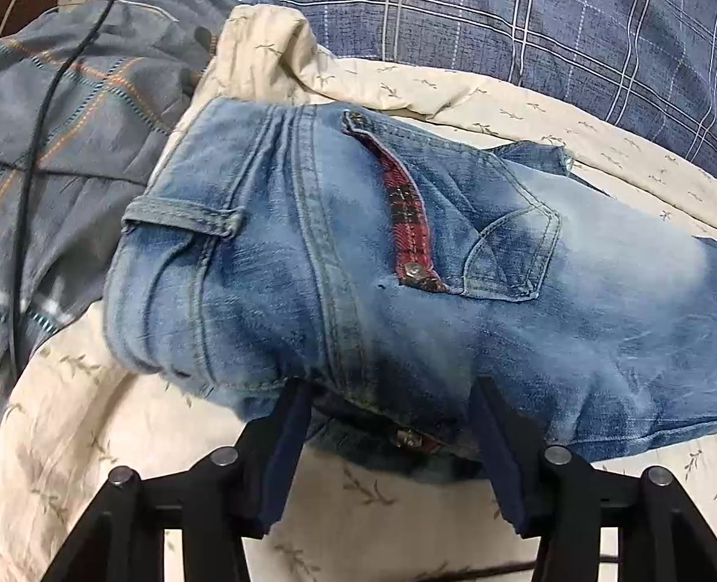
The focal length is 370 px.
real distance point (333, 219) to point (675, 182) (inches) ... 16.5
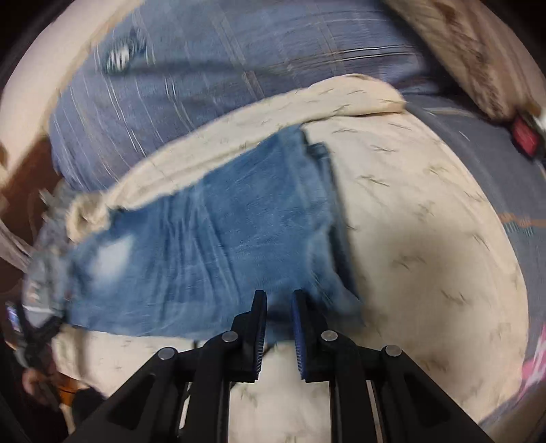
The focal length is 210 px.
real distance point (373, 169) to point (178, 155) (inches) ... 12.4
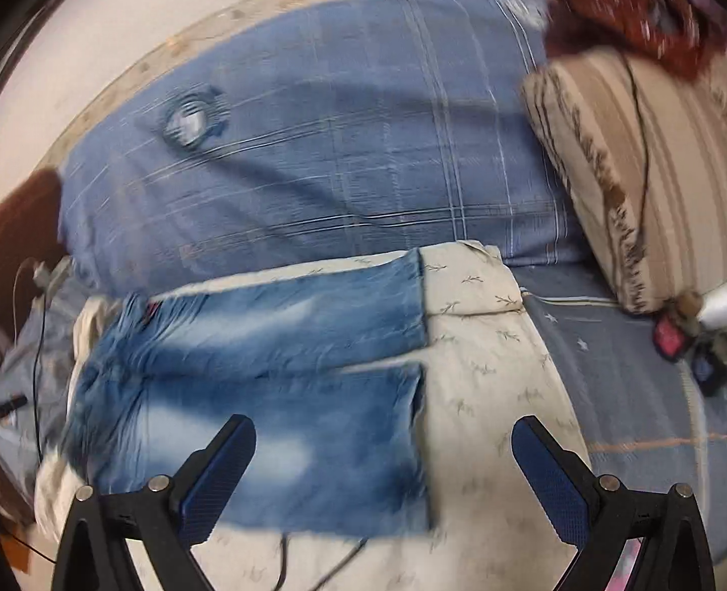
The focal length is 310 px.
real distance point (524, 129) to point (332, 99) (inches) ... 10.6
